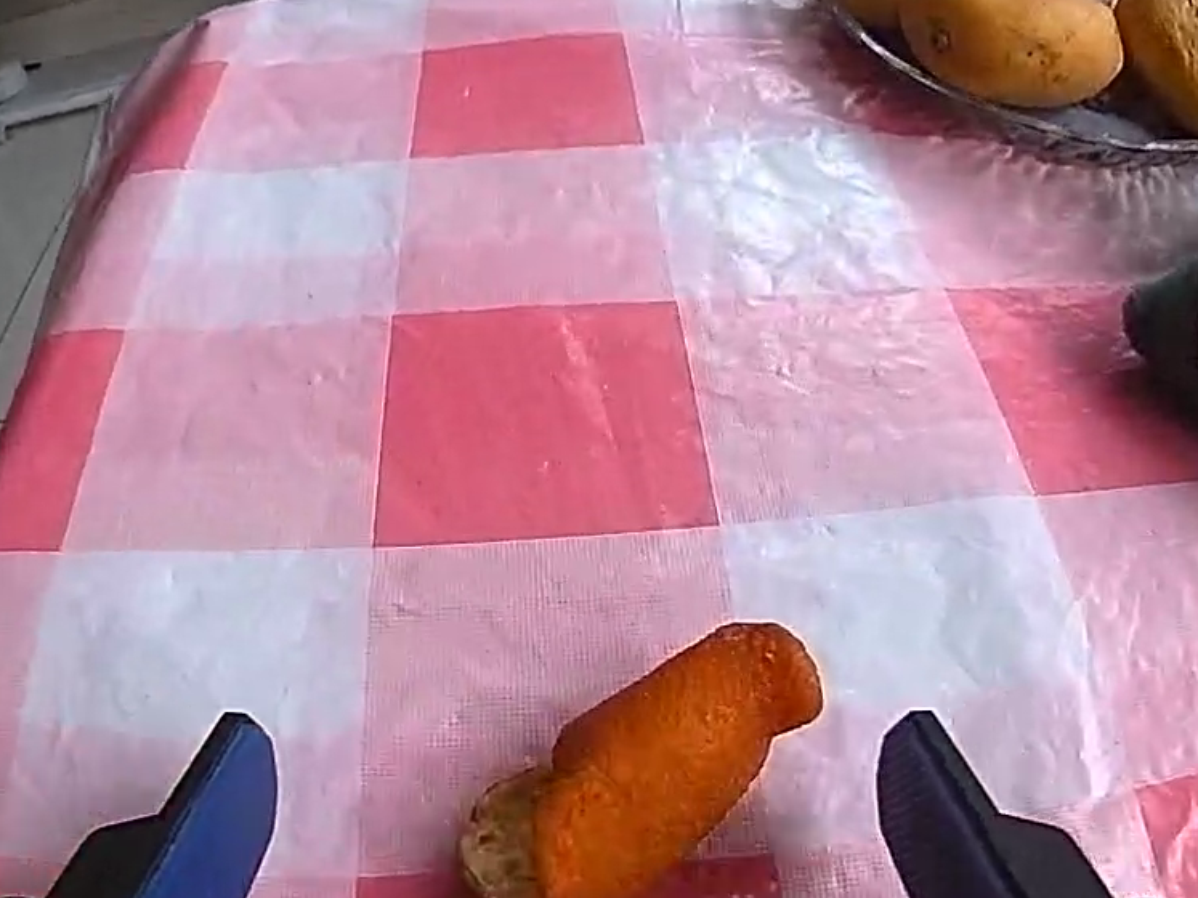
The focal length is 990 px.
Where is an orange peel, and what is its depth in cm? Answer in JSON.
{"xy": [642, 813], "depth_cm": 11.3}
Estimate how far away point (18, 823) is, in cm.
12.6
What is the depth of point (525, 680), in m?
0.142
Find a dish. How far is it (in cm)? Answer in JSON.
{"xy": [1043, 127], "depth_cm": 21.4}
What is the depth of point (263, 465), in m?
0.169
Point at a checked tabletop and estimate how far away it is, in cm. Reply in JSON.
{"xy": [546, 424], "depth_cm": 17.4}
